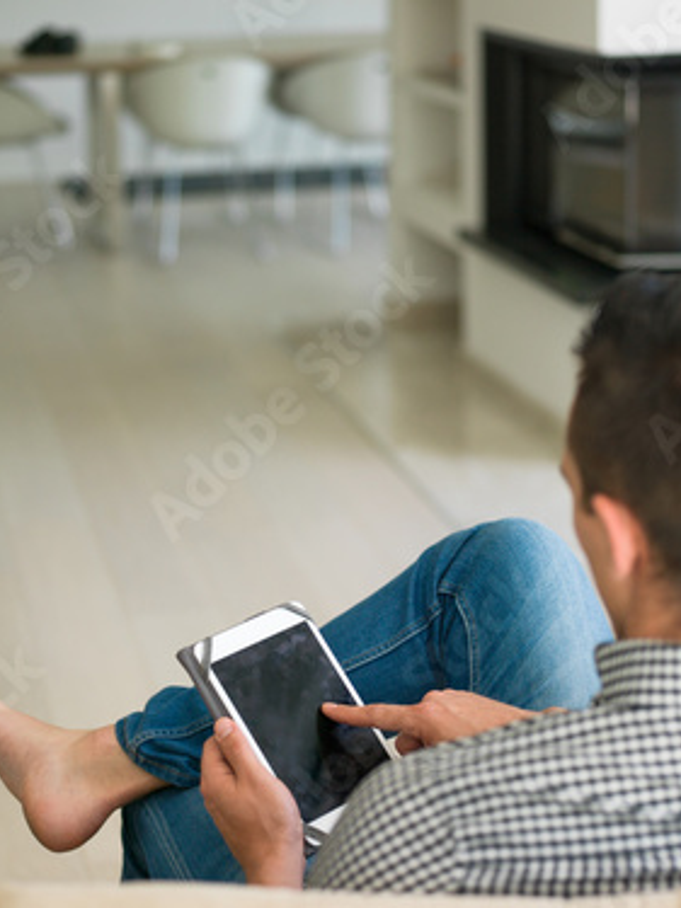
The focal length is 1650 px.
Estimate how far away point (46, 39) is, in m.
6.371
